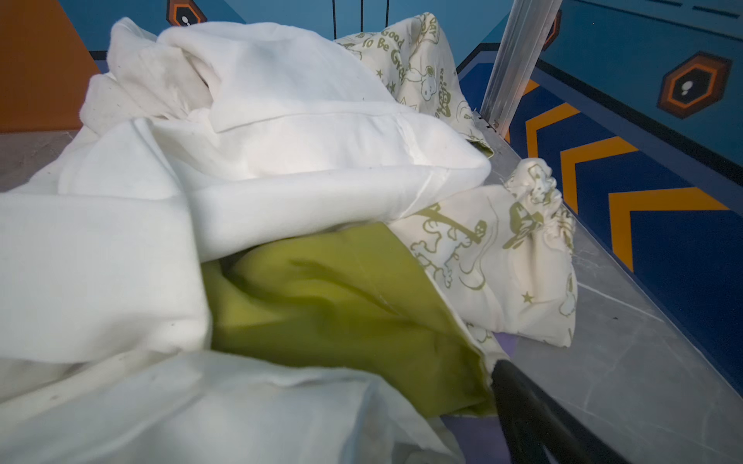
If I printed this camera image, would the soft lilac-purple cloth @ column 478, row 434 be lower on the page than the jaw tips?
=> yes
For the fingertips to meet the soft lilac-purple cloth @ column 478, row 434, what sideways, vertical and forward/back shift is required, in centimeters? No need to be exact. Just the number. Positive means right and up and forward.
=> (+6, -7, +2)
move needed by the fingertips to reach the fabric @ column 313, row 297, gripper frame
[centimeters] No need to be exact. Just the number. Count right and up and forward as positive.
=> (-2, +2, +2)
